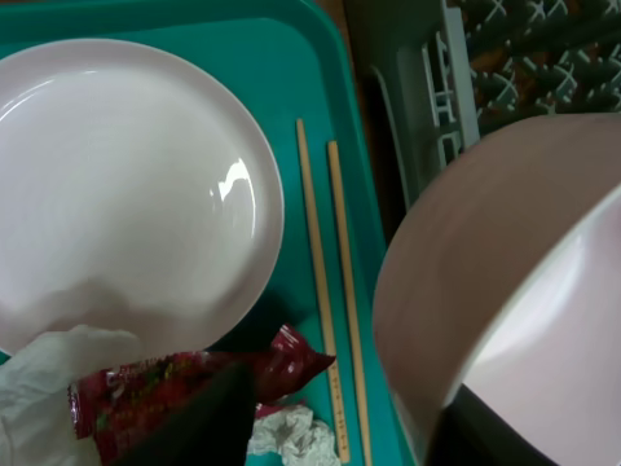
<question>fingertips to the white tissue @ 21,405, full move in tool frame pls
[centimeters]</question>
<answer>16.2 cm to the left, 10.1 cm down and 8.2 cm forward in the gripper frame.</answer>
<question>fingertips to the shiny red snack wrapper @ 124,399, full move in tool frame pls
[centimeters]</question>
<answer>10.8 cm to the left, 9.7 cm down and 8.3 cm forward in the gripper frame.</answer>
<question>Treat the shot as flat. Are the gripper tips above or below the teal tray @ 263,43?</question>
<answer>In the shot, the gripper tips are below the teal tray @ 263,43.</answer>
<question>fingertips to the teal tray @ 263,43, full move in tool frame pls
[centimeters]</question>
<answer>4.7 cm to the left, 6.4 cm up and 22.2 cm forward in the gripper frame.</answer>
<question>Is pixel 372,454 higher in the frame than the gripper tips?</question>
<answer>No.</answer>
